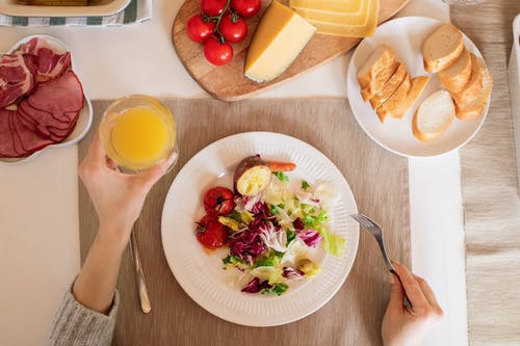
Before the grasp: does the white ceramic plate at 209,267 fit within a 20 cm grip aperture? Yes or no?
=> No.
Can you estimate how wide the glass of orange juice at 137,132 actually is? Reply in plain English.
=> 9.5 cm, roughly.
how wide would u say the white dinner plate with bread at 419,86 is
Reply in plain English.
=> It measures about 19.7 cm.
